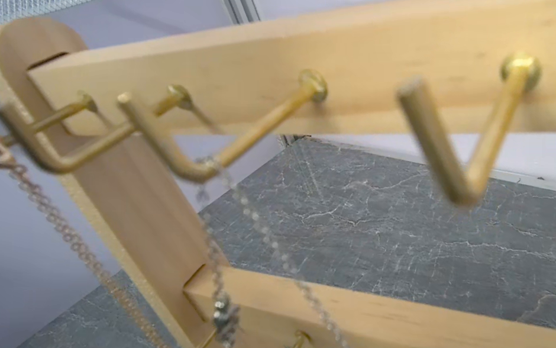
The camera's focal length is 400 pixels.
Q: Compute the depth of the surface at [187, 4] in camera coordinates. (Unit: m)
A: 0.651
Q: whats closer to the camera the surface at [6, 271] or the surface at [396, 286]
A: surface at [396, 286]
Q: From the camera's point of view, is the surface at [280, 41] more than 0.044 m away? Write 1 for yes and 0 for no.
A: 1
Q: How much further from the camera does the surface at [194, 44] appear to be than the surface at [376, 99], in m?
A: 0.024
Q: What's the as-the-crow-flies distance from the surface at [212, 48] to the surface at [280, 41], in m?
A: 0.018
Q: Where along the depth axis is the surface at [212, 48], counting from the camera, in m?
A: 0.090
